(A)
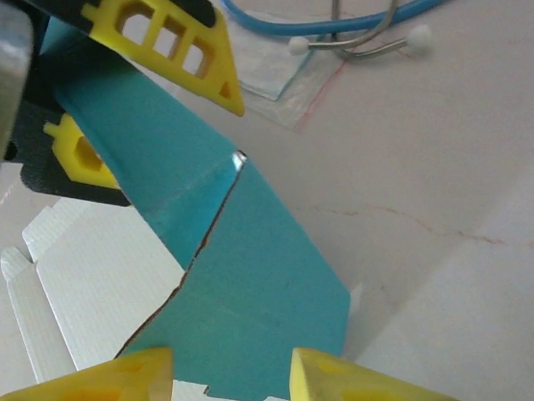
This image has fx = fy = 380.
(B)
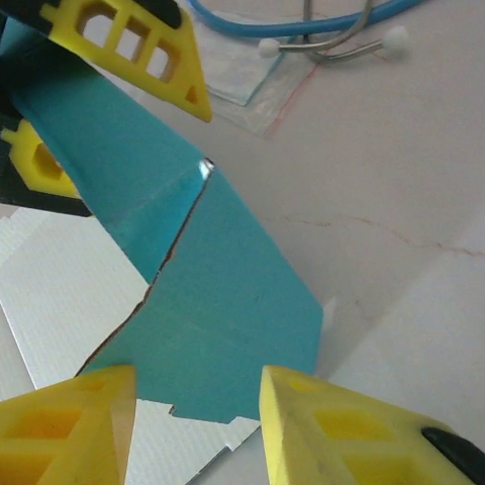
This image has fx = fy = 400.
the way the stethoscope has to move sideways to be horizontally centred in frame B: left.
